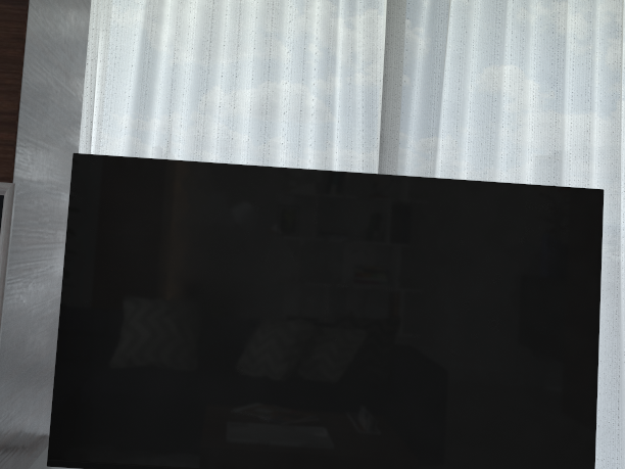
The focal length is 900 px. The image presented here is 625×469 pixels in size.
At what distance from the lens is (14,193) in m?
1.86

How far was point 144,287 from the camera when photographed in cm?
204

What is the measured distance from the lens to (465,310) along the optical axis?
212 centimetres

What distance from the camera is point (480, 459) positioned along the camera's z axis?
2118 millimetres

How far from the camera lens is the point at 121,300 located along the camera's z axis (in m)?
2.04

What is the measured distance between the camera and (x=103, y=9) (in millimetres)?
3370

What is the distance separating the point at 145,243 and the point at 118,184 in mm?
149

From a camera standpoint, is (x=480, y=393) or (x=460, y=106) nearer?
(x=480, y=393)

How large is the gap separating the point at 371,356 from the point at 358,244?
0.25 metres

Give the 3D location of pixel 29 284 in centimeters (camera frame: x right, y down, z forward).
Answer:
(-67, 12, 212)

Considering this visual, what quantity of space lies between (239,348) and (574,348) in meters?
0.76

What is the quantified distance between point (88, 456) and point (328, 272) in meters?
0.68

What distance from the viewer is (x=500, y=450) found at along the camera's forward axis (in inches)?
83.6

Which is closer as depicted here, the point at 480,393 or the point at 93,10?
the point at 480,393

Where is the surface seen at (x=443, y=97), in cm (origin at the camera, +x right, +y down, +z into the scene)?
(51, -53, 350)

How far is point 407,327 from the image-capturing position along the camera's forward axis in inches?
82.7

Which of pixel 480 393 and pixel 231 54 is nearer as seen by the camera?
pixel 480 393

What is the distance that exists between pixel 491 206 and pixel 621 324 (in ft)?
5.39

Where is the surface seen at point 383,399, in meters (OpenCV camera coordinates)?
(0.16, 0.37, 2.10)

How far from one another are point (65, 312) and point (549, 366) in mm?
1107

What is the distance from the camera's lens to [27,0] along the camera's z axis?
73.6 inches
